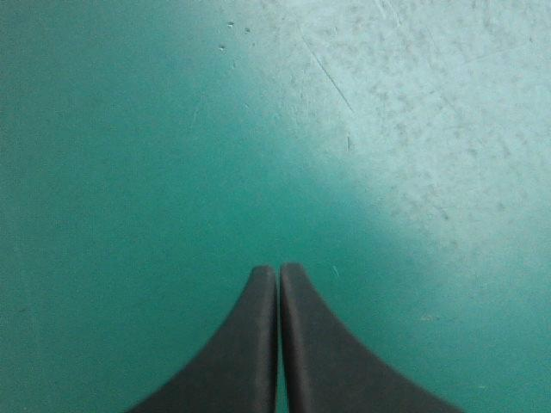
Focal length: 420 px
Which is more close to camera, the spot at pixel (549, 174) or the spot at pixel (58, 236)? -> spot at pixel (549, 174)
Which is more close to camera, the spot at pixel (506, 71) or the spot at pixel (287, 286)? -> spot at pixel (287, 286)
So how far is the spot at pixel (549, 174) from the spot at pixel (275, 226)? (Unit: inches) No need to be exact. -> 5
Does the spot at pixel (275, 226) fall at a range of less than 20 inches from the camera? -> yep
